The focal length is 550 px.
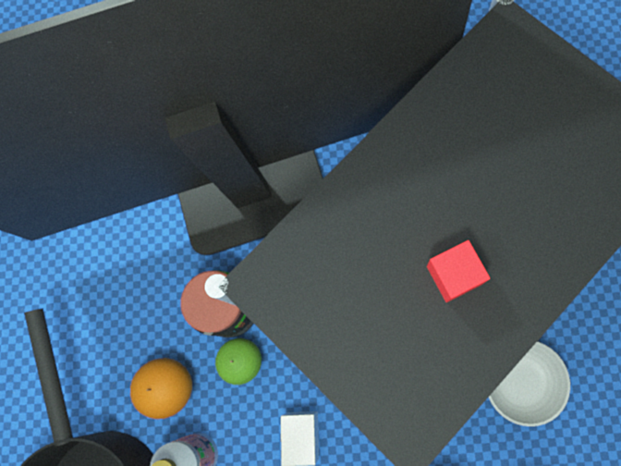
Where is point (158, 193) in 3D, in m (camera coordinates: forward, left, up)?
(0.771, 0.207, 0.054)

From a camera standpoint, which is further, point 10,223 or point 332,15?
point 10,223

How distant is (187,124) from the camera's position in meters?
0.58

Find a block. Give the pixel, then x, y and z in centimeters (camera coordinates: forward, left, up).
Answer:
(457,271), at (44.5, -12.1, -3.2)

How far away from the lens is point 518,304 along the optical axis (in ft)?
1.53

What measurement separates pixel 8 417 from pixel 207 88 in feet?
1.93

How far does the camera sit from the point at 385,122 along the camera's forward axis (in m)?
0.52

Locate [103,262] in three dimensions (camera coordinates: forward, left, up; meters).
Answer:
(0.859, 0.313, -0.044)

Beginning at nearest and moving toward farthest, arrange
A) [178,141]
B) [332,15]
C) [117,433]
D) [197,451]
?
[332,15]
[178,141]
[197,451]
[117,433]

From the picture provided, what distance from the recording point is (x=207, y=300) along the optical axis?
72.2cm

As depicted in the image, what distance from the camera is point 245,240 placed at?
0.83 meters

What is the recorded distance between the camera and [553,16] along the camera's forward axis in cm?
85.7

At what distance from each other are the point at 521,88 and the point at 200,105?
12.79 inches

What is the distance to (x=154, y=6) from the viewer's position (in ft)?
1.42

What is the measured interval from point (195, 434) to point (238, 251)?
0.858 feet

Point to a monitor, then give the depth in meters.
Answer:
(191, 73), 0.527 meters

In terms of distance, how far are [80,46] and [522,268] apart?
0.41m

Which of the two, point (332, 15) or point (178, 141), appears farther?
point (178, 141)

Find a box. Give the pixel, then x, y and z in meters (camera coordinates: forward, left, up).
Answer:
[299, 438], at (0.720, 0.013, -0.268)

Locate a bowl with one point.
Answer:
(533,388)

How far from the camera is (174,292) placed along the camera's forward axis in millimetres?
834
